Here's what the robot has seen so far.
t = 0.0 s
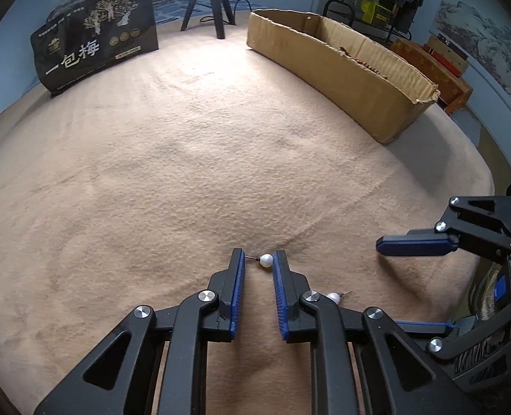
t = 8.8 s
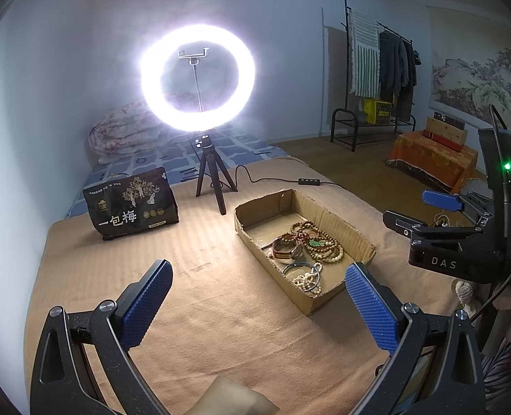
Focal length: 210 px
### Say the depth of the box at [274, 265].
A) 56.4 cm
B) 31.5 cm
B) 31.5 cm

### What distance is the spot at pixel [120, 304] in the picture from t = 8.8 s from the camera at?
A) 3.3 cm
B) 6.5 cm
B) 6.5 cm

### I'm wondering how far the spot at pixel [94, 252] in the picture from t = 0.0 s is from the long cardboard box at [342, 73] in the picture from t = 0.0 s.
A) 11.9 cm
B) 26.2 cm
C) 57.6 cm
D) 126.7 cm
B) 26.2 cm

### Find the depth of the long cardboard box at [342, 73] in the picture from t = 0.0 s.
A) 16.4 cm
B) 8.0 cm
A) 16.4 cm

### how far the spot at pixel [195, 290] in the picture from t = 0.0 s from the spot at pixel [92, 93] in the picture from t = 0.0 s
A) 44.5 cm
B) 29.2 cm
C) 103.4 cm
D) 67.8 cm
B) 29.2 cm

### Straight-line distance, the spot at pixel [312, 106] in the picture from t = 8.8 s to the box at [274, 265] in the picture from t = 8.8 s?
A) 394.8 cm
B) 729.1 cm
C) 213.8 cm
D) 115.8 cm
C) 213.8 cm

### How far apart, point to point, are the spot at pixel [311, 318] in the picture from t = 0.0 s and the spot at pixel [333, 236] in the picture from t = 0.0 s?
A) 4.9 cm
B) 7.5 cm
B) 7.5 cm

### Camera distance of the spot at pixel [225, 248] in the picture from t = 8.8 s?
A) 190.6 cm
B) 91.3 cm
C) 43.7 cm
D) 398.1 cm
C) 43.7 cm

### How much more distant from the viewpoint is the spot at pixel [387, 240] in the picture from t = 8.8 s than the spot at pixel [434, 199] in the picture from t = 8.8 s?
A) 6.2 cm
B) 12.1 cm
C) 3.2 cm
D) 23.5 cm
D) 23.5 cm

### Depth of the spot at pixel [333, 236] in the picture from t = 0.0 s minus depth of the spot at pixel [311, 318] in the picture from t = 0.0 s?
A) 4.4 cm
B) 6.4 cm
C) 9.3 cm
B) 6.4 cm

